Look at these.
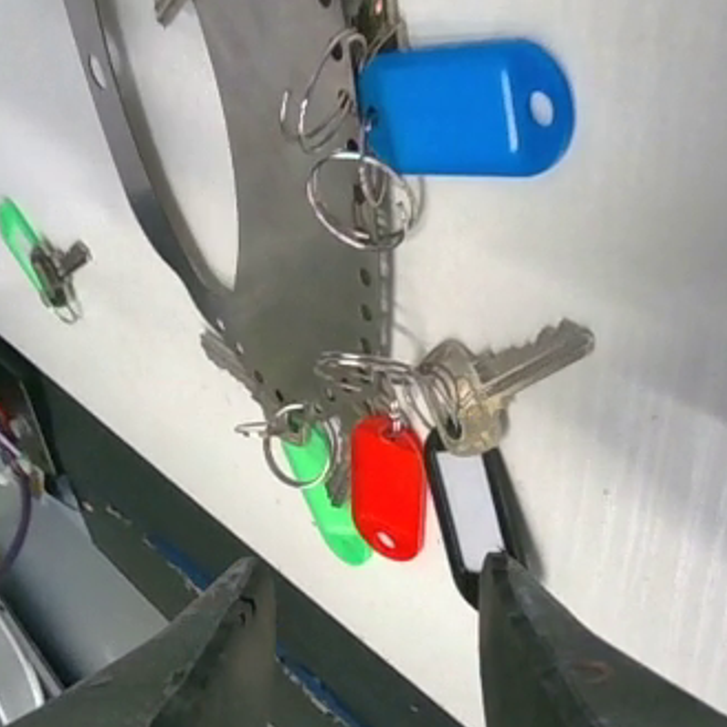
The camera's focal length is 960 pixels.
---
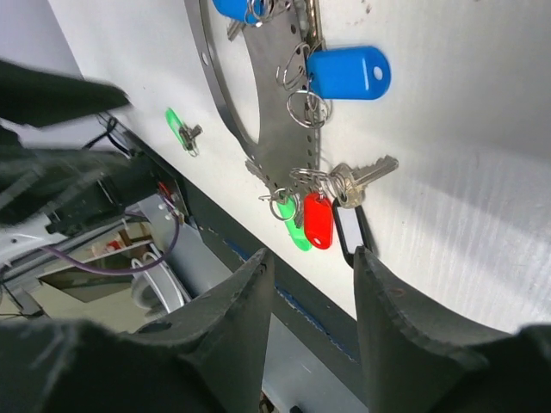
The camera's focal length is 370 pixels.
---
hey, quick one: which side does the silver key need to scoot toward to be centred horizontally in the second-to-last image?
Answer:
left
